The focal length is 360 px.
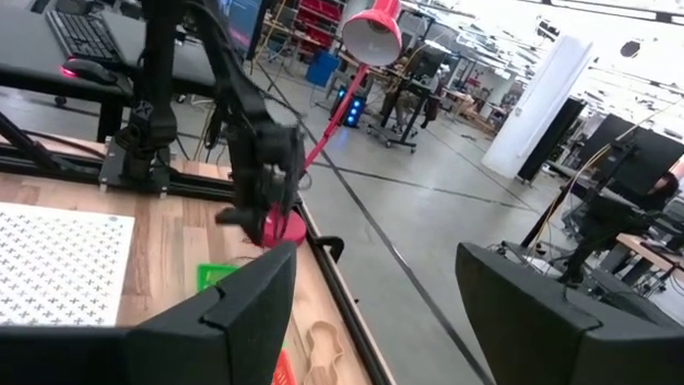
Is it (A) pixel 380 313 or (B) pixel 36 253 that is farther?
(A) pixel 380 313

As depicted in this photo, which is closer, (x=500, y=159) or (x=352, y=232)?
(x=352, y=232)

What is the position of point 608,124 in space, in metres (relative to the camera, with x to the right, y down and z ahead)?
(2.216, -0.569, 2.926)

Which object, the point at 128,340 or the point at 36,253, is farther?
the point at 36,253

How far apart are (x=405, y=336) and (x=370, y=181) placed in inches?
81.75

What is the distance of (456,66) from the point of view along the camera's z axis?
5.814 metres

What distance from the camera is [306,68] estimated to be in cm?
639.7

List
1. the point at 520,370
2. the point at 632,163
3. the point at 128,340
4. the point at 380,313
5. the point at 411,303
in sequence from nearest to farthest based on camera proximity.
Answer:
the point at 128,340
the point at 520,370
the point at 380,313
the point at 411,303
the point at 632,163

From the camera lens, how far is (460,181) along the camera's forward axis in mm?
5194

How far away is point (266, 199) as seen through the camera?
2.056 ft

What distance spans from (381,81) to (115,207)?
5477mm

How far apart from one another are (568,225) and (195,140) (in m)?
3.603

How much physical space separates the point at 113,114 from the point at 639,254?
318.7 cm

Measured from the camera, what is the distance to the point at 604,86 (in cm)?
499.5

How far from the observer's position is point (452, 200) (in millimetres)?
4371

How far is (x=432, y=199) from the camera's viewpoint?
13.445ft

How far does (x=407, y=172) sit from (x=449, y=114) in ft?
7.267

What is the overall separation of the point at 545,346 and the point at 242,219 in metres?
0.535

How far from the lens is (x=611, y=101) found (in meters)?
4.982

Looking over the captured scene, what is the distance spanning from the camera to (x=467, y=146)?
6.306 metres

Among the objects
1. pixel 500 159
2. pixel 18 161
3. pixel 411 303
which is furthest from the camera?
pixel 500 159

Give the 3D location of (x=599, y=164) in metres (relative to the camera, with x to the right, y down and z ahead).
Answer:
(2.059, -0.223, 2.810)

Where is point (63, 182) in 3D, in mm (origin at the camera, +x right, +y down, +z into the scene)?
(-525, -20, 666)
